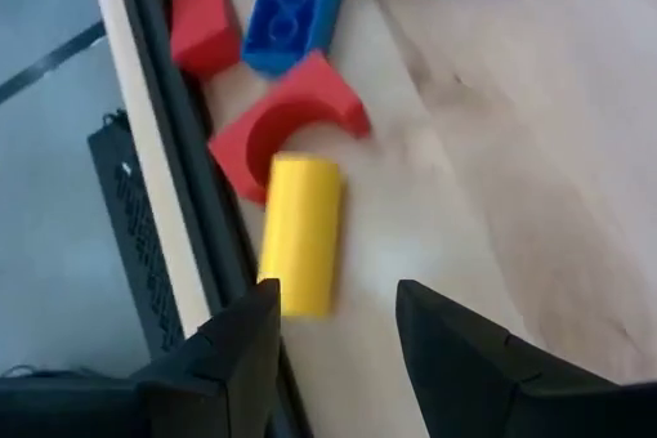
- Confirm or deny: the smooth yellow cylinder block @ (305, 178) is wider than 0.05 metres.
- No.
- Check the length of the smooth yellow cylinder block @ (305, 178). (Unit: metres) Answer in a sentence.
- The physical length of the smooth yellow cylinder block @ (305, 178) comes to roughly 0.060 metres.
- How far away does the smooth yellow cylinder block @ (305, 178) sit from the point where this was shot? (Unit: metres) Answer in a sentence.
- The distance from the camera to the smooth yellow cylinder block @ (305, 178) is 0.161 metres.
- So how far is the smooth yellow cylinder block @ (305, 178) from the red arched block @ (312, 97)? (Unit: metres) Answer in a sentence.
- The actual distance between the smooth yellow cylinder block @ (305, 178) and the red arched block @ (312, 97) is close to 0.033 metres.
